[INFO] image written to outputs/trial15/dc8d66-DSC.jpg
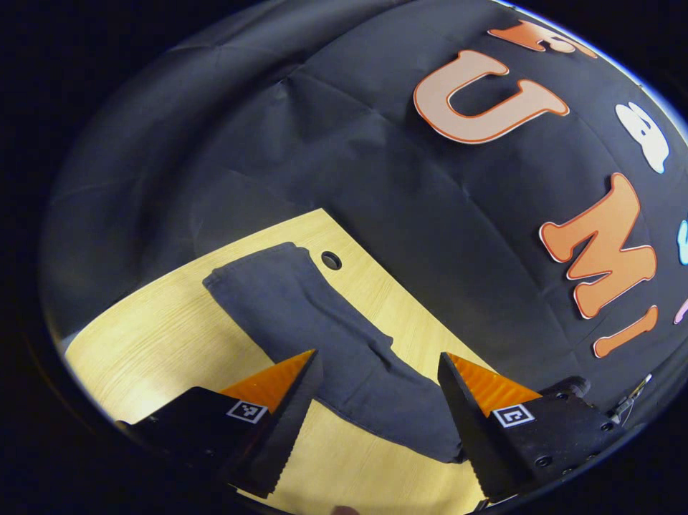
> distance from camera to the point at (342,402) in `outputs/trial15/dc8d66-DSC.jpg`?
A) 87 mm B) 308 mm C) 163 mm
B
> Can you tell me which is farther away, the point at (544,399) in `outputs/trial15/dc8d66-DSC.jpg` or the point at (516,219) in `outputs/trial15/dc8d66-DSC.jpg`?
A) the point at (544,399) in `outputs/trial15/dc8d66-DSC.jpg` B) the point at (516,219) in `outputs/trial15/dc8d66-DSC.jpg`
B
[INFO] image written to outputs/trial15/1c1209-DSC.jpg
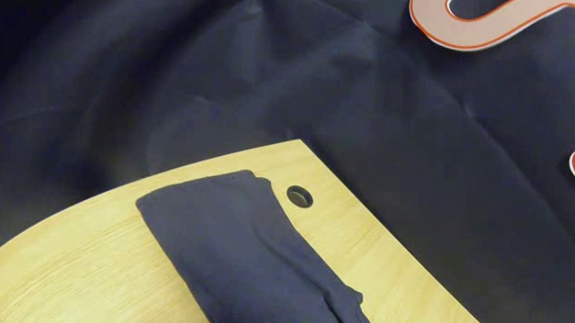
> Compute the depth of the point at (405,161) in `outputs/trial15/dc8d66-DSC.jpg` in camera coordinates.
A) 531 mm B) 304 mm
A
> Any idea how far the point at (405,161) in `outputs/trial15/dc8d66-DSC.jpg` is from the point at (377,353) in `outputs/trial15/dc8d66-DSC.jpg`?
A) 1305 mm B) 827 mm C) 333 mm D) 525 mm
D
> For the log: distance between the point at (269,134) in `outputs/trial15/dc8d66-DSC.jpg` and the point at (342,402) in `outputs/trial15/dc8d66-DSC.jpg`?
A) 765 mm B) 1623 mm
A
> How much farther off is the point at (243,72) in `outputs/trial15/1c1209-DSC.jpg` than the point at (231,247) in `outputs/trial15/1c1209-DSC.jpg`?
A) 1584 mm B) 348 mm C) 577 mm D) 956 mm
B
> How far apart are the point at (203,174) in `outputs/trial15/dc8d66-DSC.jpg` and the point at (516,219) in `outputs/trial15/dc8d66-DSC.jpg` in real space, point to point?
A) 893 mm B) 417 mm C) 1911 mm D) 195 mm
A
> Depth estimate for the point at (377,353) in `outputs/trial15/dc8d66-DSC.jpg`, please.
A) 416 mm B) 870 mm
A
